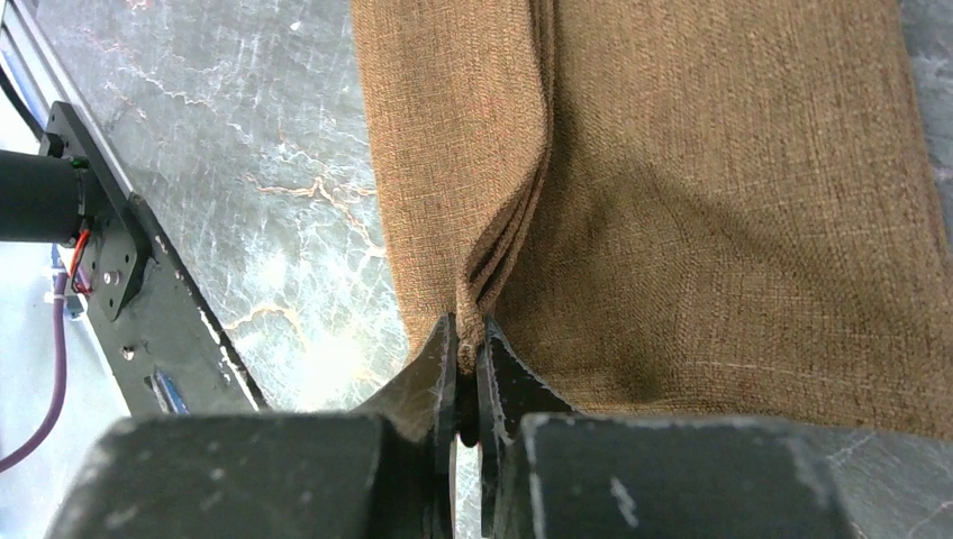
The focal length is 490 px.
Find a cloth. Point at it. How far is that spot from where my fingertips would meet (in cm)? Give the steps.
Where the fingertips would meet: at (468, 326), depth ≈ 15.0 cm
Cloth: at (656, 191), depth ≈ 12.3 cm
Ahead = object depth - fingertip depth = 12.3 - 15.0 = -2.7 cm
Right of the fingertips ≈ 4.8 cm
Down from the fingertips ≈ -3.7 cm
Total distance = √(ahead² + right² + down²) = √((-2.7)² + 4.8² + (-3.7)²) = 6.6 cm
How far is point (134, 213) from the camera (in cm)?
33.6
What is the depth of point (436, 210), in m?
0.16
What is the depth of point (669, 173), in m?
0.12
